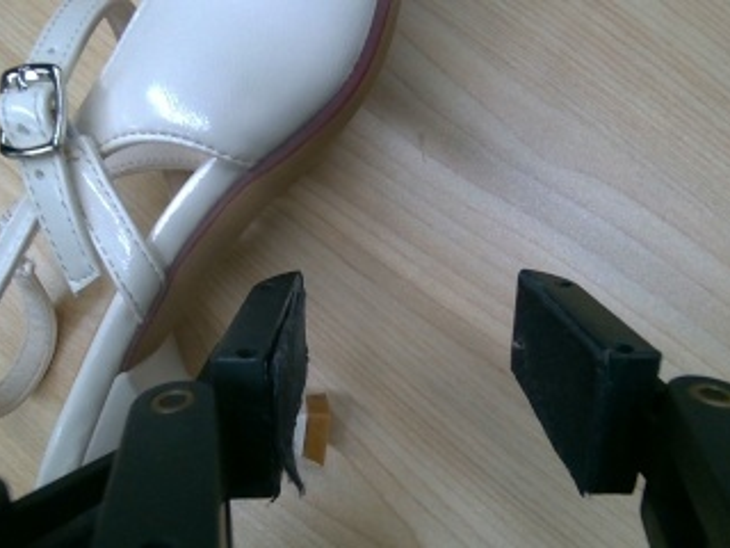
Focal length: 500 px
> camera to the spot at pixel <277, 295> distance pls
About 3.7 in from the camera.
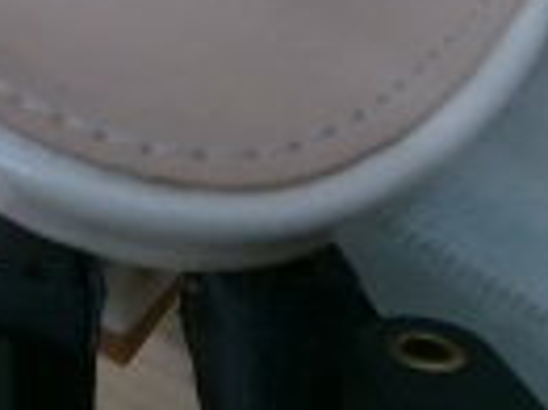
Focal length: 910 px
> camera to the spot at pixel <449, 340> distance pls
About 3.1 in from the camera.
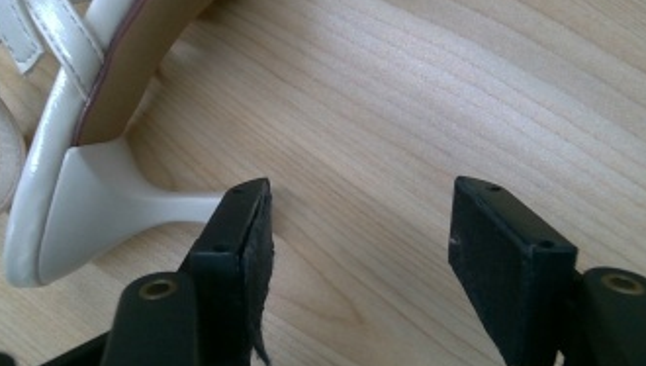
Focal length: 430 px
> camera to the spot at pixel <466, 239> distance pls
About 3.7 in from the camera.
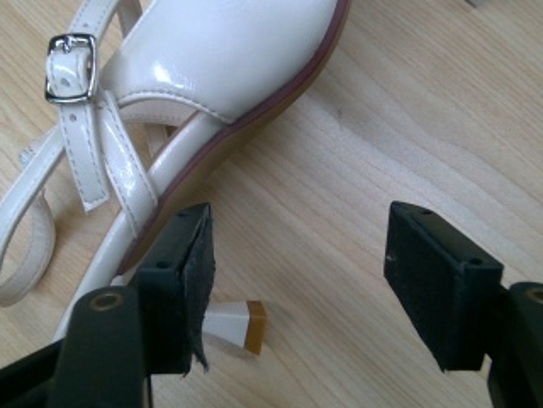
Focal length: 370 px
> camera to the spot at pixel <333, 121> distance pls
About 6.5 in from the camera.
